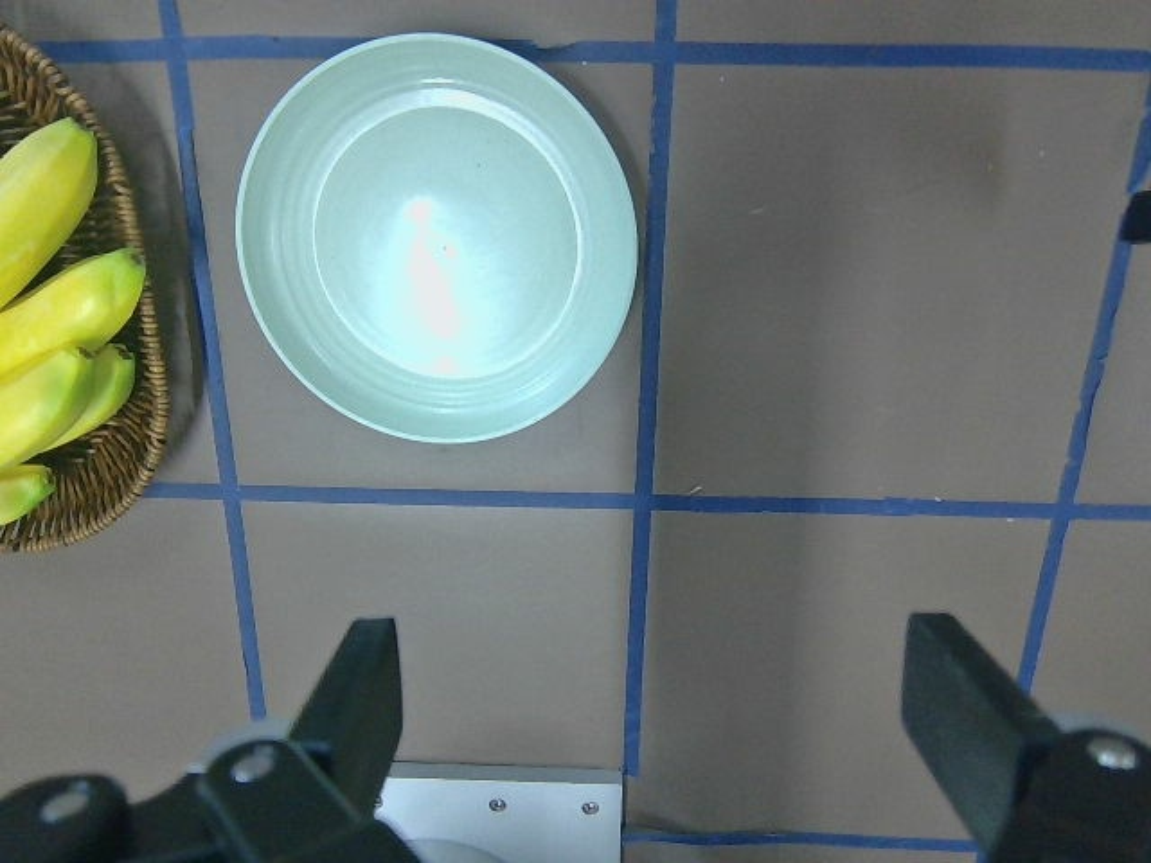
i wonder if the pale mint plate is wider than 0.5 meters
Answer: no
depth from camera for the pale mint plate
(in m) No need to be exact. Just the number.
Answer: 0.43
